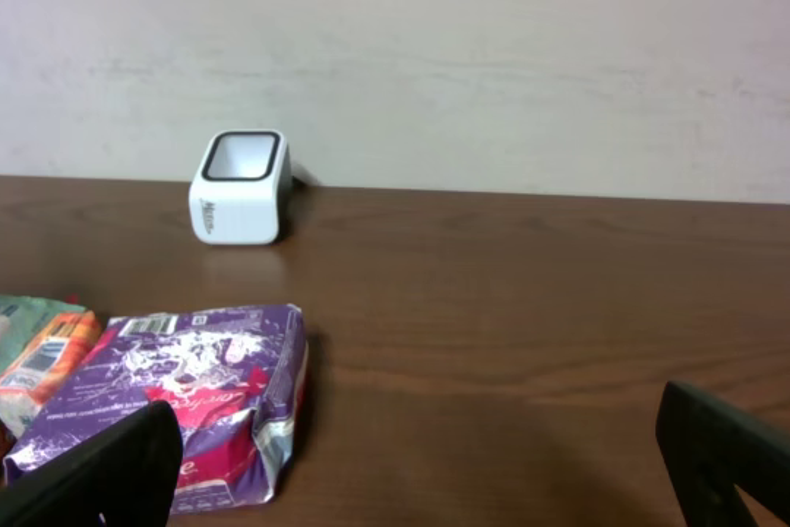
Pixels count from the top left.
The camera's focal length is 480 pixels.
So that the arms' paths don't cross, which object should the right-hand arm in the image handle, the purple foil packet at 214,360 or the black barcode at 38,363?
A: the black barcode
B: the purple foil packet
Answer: B
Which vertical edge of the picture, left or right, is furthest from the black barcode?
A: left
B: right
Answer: B
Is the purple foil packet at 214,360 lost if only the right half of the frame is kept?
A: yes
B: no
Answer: A
